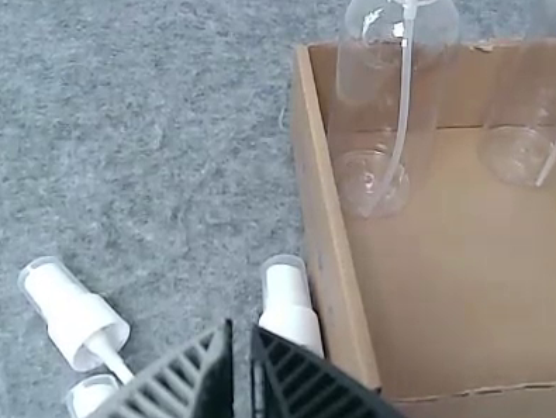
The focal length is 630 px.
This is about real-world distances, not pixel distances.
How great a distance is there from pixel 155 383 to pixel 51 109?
27.4 cm

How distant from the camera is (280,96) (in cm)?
35.9

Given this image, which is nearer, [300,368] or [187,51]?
[300,368]

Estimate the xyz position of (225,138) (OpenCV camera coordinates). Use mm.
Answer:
(-27, -37, 336)

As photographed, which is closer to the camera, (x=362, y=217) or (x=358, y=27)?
(x=358, y=27)

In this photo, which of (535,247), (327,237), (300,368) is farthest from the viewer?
(535,247)

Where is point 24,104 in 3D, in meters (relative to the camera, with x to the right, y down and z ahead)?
(-0.135, -0.055, 0.348)

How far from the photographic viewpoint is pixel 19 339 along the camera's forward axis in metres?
0.257

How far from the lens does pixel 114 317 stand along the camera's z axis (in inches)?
10.22

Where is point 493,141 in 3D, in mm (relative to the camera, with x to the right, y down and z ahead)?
(113, -35, 330)

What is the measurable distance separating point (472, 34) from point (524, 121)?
115mm

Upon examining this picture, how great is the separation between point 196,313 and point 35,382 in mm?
66

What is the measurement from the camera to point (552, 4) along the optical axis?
277mm

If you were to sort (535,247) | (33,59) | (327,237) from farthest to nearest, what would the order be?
1. (33,59)
2. (535,247)
3. (327,237)

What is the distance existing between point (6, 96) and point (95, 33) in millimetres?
69

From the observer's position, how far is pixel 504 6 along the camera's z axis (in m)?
0.431

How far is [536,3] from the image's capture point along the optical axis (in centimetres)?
43.5

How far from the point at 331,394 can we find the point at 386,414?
0.035ft

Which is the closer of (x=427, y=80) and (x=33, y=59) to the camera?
(x=427, y=80)

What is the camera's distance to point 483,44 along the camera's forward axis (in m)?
0.315

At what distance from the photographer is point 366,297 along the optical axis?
0.925ft

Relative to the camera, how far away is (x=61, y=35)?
388 mm

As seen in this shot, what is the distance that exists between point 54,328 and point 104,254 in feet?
0.142
